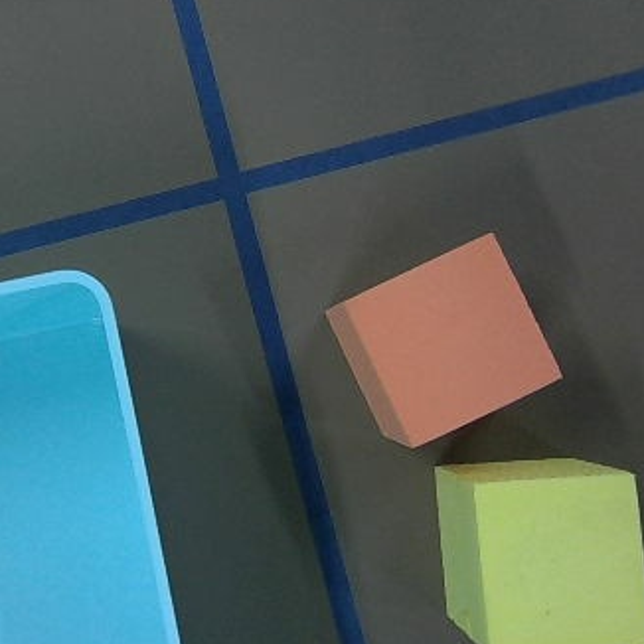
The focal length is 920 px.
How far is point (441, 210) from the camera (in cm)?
40.7
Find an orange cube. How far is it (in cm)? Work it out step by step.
Location: (445, 342)
Edges: (408, 270), (479, 418)
Apparent size = sqrt((479 - 408)**2 + (418 - 270)**2) = 164 px
Physical size ~ 6.1 cm
Distance from the camera = focal length * physical size / apparent size = 920 * 6.1 / 164 = 34.2 cm
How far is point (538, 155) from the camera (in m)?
0.408
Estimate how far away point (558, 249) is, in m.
0.405
